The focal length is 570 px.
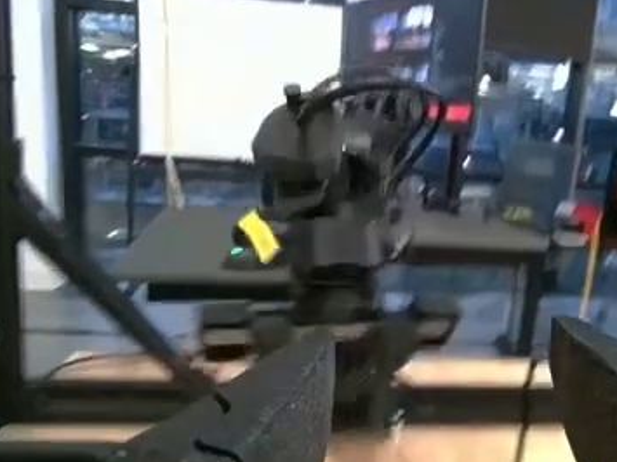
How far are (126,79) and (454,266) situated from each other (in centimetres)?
305.8

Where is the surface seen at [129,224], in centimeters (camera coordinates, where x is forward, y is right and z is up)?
(371.0, -108.8, 3.6)

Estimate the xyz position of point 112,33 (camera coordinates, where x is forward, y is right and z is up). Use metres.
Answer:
(3.575, -1.144, 1.172)

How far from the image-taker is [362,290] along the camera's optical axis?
0.393 metres

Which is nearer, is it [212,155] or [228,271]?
[228,271]

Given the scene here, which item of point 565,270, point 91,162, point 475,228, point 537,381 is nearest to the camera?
point 537,381

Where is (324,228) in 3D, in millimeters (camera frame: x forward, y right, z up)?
(380, 12, 2)

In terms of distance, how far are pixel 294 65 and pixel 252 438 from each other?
348.4 cm

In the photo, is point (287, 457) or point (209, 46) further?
point (209, 46)

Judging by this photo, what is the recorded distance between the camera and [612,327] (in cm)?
323.6

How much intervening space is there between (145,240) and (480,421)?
0.819 m

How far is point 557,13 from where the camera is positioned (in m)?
3.333

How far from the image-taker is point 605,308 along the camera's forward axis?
3.343 meters

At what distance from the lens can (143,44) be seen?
11.382 feet

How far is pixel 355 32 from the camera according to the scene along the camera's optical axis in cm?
136.3

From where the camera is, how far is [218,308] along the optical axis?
395 millimetres

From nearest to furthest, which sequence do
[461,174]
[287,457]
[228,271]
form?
1. [287,457]
2. [228,271]
3. [461,174]

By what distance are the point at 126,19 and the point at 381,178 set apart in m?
3.539

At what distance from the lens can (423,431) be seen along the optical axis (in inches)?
25.16

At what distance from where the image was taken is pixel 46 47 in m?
3.555

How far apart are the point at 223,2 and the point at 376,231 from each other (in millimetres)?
3342

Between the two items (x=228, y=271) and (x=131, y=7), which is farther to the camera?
(x=131, y=7)

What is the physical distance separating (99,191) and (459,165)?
9.312 ft
